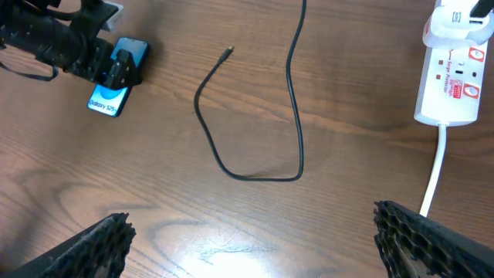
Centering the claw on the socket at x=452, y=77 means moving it 27.2 cm right and 0.8 cm up.
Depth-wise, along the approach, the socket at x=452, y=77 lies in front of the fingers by 26.1 cm.
